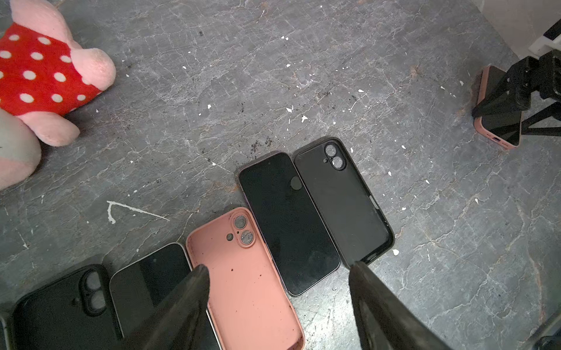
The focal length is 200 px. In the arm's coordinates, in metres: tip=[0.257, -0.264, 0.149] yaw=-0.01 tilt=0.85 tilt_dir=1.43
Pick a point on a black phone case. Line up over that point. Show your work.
Black phone case: pixel (355, 220)
Going straight down, the gripper lands at: (261, 261)
Gap right in the image ≈ 0.118 m
Gap up in the image ≈ 0.044 m
Image right, in the arm's axes = (cos(yaw), sin(yaw)) = (cos(-0.01), sin(-0.01)) = (1.000, -0.010)
Image up, in the arm's axes = (-sin(yaw), cos(yaw)) = (0.010, 1.000)
Move = gap right × image right + gap up × image up = 0.118 × (1.000, -0.010) + 0.044 × (0.010, 1.000) = (0.118, 0.043) m
Target = tip + move = (0.257, -0.264) + (0.118, 0.043) = (0.375, -0.221) m
Distance to move = √(0.118² + 0.043²) = 0.126 m
Already lined up (within 0.02 m)? 0.126 ≥ 0.02, so no
